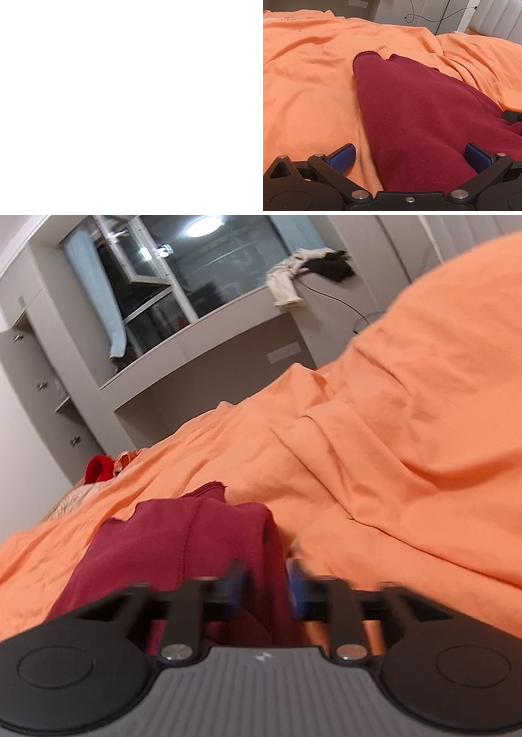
estimated depth of the spot at (355,106) - 21.5 centimetres.
the orange bedsheet at (290,75) distance from lens - 24.2 centimetres.
camera-to-spot at (346,18) distance - 198.7 centimetres.
distance camera to the spot at (394,39) - 50.6 centimetres.
distance from camera to the spot at (306,134) - 15.4 centimetres.
the spot at (288,131) camera distance - 14.7 centimetres.
